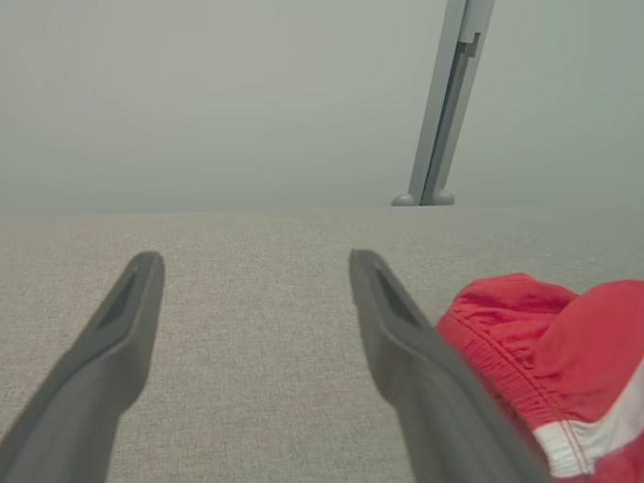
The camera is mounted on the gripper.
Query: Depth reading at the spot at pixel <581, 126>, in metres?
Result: approximately 0.850 m
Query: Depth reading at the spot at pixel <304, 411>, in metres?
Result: approximately 0.267 m
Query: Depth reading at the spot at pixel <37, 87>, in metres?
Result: approximately 0.606 m
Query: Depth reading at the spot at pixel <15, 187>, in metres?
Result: approximately 0.669 m
